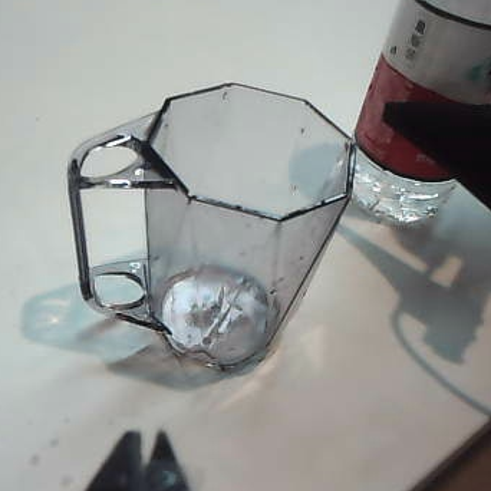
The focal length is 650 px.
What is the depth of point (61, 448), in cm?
25.2
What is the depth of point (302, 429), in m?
0.272
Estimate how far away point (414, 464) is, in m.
0.267
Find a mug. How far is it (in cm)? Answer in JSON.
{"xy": [243, 170], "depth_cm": 28.7}
